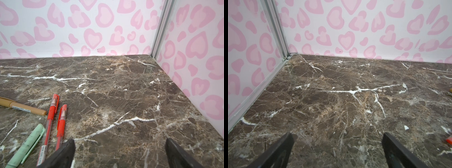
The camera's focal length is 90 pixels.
Can you tell me how I should move the hand, sideways, vertically and forward or back, to get to the green pen located at (28,145)?
=> 14.8 cm to the left; 6.5 cm down; 3.5 cm forward
What lateral correction lines the TCP up with the tan pen located at (15,105)?
=> 22.2 cm to the left
How far ahead of the fingertips is the tan pen located at (15,105), measured along the gripper's pointing direction?
=> 10.1 cm
